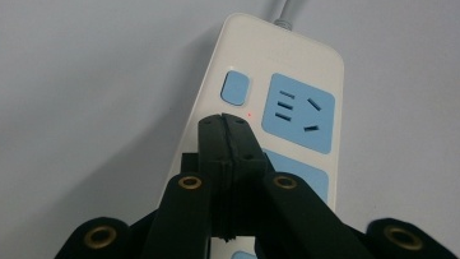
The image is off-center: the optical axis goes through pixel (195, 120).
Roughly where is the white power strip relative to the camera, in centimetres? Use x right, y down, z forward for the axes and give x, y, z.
4.6, -4.3, 14.8
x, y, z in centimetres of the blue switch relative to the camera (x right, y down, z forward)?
1.9, -1.5, 13.0
